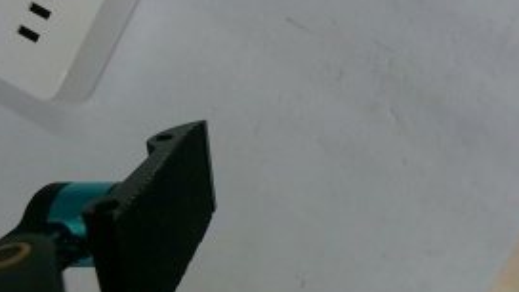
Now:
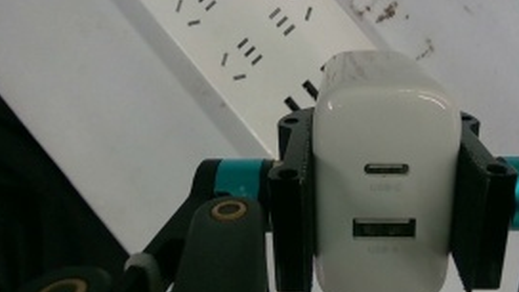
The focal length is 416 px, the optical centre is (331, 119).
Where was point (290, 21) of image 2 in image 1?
out of view
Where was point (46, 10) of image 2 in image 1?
out of view
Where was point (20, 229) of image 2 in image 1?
out of view
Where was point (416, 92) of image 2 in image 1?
moved
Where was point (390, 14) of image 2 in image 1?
out of view
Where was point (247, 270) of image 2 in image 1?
on the gripper
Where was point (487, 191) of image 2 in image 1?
on the gripper
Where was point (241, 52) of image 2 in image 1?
out of view
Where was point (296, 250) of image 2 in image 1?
on the gripper
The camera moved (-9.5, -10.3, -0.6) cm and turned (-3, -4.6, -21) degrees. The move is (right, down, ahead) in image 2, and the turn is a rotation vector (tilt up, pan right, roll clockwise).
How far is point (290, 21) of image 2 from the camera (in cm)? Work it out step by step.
In image 1: out of view, so can't triangulate
Depth ≈ 23.3 cm
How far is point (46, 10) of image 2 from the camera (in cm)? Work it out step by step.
In image 1: out of view, so can't triangulate
Depth ≈ 28.2 cm
